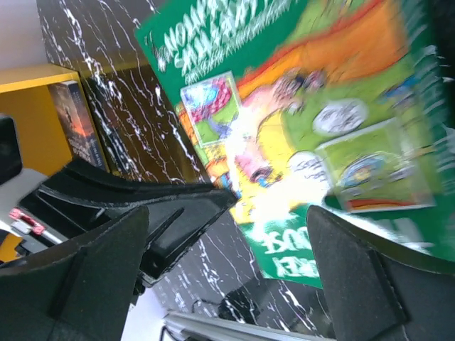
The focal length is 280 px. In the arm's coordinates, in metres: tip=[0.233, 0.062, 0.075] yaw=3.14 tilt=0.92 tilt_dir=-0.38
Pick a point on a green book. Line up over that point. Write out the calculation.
Green book: pixel (308, 102)
Going straight down, the gripper lands at: (280, 180)
Error right in the image: about 0.011 m
Error up in the image: about 0.052 m
Image right, in the arm's axes = (cos(yaw), sin(yaw)) = (cos(3.14), sin(3.14)) = (-1.000, 0.002)
Image up, in the arm's axes = (-sin(yaw), cos(yaw)) = (-0.002, -1.000)
Move = error right * image right + error up * image up = 0.011 * (-1.000, 0.002) + 0.052 * (-0.002, -1.000) = (-0.011, -0.052) m
Goal = tip + move = (0.233, 0.062) + (-0.011, -0.052) = (0.222, 0.010) m
Length of the move = sqrt((-0.011)^2 + (-0.052)^2) = 0.053 m
Lined up before moving (within 0.02 m)? 0.053 >= 0.02, so no
